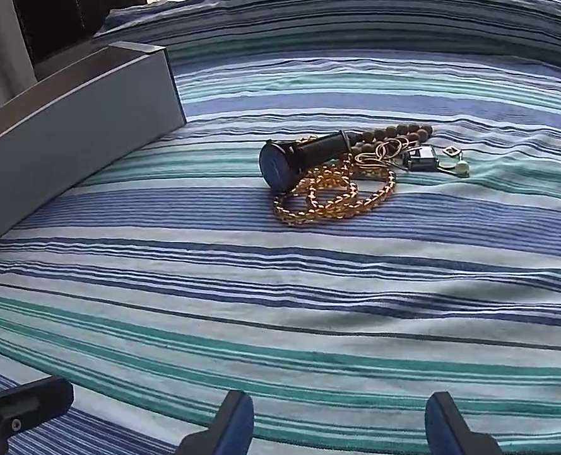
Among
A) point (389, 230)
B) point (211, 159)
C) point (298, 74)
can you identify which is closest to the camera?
point (389, 230)

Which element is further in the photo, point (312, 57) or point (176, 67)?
point (176, 67)

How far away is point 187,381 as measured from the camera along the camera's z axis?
18.5cm

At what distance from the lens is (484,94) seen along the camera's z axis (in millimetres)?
395

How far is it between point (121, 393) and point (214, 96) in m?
0.412

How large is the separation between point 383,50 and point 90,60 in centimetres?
49.0

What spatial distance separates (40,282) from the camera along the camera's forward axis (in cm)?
27.8

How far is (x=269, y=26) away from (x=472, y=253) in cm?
56.6

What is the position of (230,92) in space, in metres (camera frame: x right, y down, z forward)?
(-0.072, -0.184, 0.502)

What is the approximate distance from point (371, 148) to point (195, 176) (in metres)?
0.154

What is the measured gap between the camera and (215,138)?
0.391 metres

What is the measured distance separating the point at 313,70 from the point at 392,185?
12.27 inches

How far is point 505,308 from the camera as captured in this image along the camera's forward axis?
0.179 metres

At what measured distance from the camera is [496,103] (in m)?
0.373

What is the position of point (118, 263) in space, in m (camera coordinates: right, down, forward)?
(-0.121, 0.022, 0.271)

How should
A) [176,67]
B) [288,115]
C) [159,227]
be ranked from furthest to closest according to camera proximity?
1. [176,67]
2. [288,115]
3. [159,227]

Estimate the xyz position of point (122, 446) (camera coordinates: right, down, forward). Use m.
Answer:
(-0.084, 0.104, 0.160)

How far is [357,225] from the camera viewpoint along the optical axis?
24.9 centimetres

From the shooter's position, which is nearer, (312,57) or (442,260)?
(442,260)

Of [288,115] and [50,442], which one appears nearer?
[50,442]

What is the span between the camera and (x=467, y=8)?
1.628 ft

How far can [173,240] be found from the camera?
277 millimetres

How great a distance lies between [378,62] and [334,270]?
40.8 centimetres
